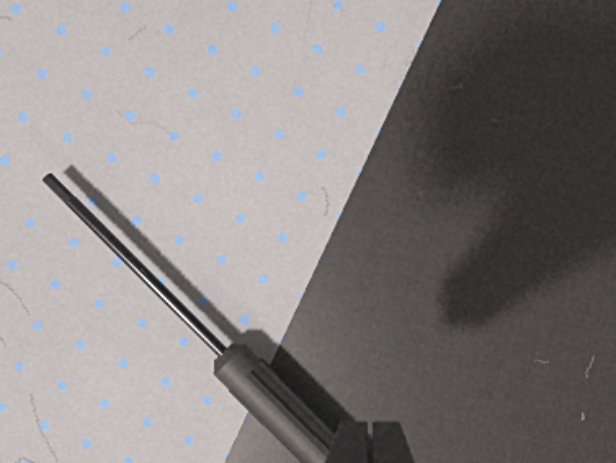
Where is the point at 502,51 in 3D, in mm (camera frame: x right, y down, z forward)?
(62, -57, 205)

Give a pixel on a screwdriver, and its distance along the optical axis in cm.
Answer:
(234, 364), 20.3 cm

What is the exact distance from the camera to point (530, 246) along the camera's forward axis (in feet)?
0.68

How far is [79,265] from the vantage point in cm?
21.9

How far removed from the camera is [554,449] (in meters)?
0.21

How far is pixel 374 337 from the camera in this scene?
8.41 inches

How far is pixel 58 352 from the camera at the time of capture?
0.725 ft

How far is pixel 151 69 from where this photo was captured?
0.699 ft

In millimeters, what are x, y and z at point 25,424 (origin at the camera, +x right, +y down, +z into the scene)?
(-91, 63, 223)

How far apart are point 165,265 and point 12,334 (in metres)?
0.05

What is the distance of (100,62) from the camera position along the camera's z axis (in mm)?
214

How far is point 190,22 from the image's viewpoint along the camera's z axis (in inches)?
8.32
